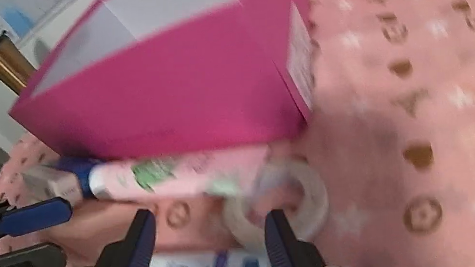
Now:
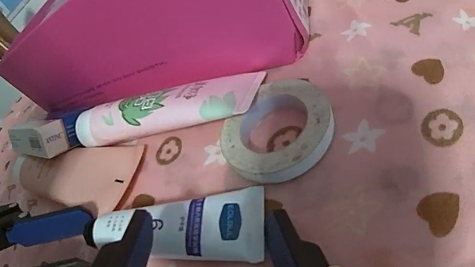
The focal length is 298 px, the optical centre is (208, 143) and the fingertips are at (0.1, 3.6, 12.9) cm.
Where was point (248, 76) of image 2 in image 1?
[252, 153]
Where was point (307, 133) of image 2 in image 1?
[304, 214]
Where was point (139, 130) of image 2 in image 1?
[152, 195]
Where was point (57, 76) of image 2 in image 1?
[71, 128]
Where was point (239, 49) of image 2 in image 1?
[244, 125]
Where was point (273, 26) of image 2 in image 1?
[276, 105]
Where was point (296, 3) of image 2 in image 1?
[299, 81]
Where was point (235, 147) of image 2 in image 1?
[238, 219]
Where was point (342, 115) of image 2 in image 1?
[335, 196]
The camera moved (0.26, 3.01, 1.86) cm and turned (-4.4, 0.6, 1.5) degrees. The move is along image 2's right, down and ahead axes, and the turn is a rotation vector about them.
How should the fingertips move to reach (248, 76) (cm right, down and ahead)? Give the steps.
In image 1: (252, 153)
Lens distortion: small
Corrected for the turn = (252, 153) rotated by (4.4, -0.6, -1.5) degrees = (249, 129)
Parallax in y = 129 - 76 = 53 px
Pixels from centre = 129 - 143 = -14 px
Depth = (focal length × move down - pixels from centre × move ahead) / parallax = (298 × 3.01 - (-14) × 1.86) / 53 = (896.98 - (-26.04)) / 53 = 923.02 / 53 = 17.4 cm
Right of the camera = (x - centre x) × depth / focal length = (248 - 208) × 17.4 / 298 = 2.3 cm
Down from the camera = (y - centre y) × depth / focal length = (76 - 143) × 17.4 / 298 = -3.9 cm
From the fingertips = (right, down, depth) - fingertips = (2.3, -3.9, 17.4) - (0.1, 3.6, 12.9) = (2.2, -7.5, 4.5) cm
Between the fingers? no
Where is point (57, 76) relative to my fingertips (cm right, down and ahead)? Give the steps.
In image 1: (71, 128)
Lens distortion: too large to triangulate
Estimated depth ≈ 24.0 cm
Right of the camera ≈ -13.6 cm
Down from the camera ≈ -6.0 cm
From the fingertips = (right, down, depth) - fingertips = (-13.6, -6.0, 24.0) - (0.1, 3.6, 12.9) = (-13.7, -9.6, 11.1) cm
Between the fingers? no
